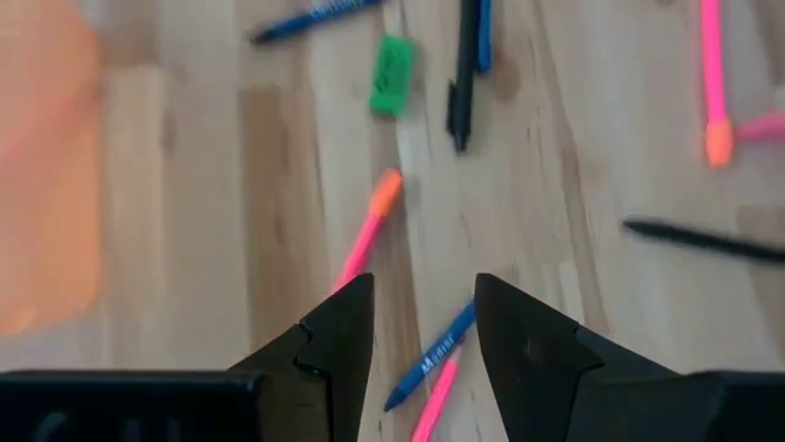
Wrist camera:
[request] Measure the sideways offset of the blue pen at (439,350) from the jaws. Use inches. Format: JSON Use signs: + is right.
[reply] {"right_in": 0.5}
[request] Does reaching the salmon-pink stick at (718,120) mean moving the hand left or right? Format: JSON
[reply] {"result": "right"}
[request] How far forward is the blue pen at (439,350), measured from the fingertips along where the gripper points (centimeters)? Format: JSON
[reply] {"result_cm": 7.3}
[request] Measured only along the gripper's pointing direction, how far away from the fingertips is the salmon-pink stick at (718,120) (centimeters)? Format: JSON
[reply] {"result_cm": 13.7}
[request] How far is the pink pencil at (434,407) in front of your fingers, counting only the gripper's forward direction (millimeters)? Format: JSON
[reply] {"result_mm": 60}
